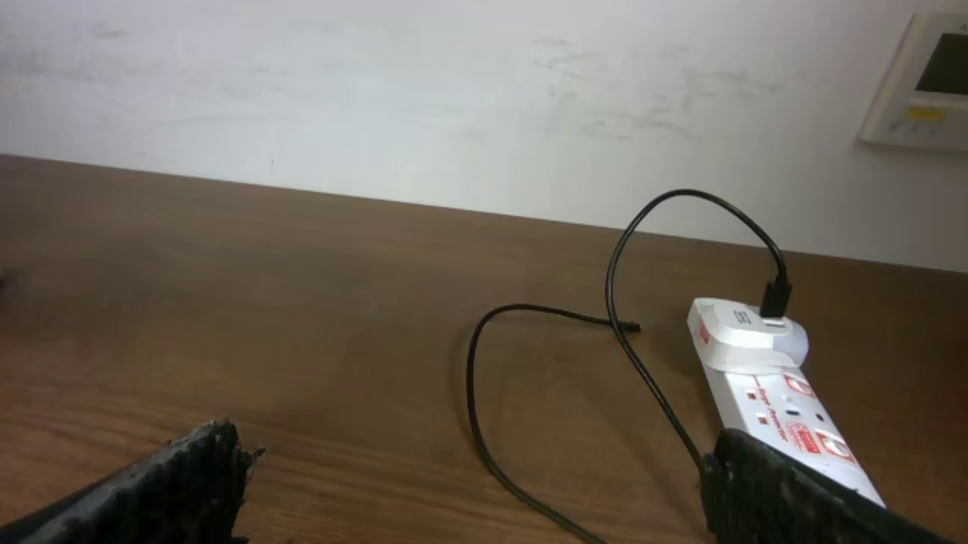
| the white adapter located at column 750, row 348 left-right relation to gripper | right |
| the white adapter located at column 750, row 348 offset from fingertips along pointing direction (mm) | 214 |
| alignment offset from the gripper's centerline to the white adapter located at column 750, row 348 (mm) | right by 186, down by 118 |
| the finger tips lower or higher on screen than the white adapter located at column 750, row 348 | lower |
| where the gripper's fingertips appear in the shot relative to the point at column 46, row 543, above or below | above |
